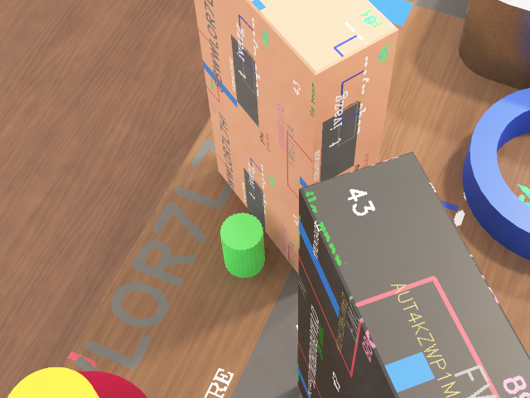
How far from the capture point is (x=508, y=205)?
16.71 inches

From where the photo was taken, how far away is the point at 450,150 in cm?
47.3

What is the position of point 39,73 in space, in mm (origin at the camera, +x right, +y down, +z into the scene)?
(-402, -223, 1458)

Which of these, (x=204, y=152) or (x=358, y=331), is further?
(x=204, y=152)

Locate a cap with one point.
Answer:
(243, 245)

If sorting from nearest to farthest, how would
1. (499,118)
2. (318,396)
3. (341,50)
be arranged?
(341,50) → (318,396) → (499,118)

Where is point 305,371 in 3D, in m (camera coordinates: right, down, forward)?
(0.018, 0.076, 0.359)

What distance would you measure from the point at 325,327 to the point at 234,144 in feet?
0.51

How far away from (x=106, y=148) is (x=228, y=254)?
3.237 ft

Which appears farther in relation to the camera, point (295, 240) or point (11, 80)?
point (11, 80)

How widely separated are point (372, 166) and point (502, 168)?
9.29 inches

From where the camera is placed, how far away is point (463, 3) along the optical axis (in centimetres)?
53.4

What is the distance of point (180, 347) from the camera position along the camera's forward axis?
1.359ft

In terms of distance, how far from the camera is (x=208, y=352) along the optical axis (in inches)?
16.24

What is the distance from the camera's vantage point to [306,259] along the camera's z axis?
274 mm

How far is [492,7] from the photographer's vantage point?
45.6 cm

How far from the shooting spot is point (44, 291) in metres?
1.23

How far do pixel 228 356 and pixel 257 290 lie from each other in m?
0.04
